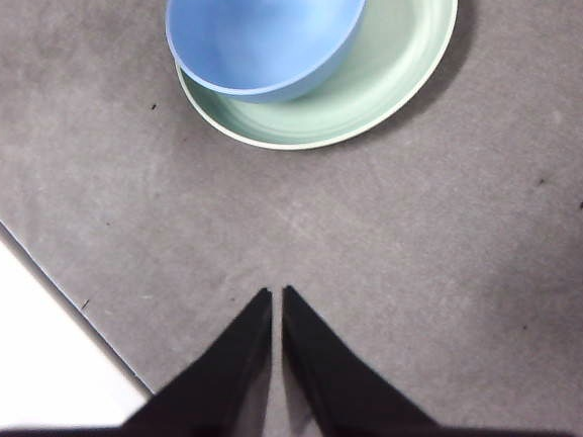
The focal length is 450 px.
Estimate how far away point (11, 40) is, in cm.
43.8
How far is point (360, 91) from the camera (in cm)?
31.8
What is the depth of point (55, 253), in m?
0.357
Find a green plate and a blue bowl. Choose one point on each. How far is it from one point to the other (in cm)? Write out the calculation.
Green plate: pixel (409, 19), depth ≈ 32.1 cm
Blue bowl: pixel (263, 22), depth ≈ 35.0 cm
Difference in the image plane ≈ 10.4 cm
Depth difference = 35.0 − 32.1 = 2.9 cm
Total distance = √(difference in the image plane² + depth difference²) = √(10.4² + 2.9²) = 10.8 cm
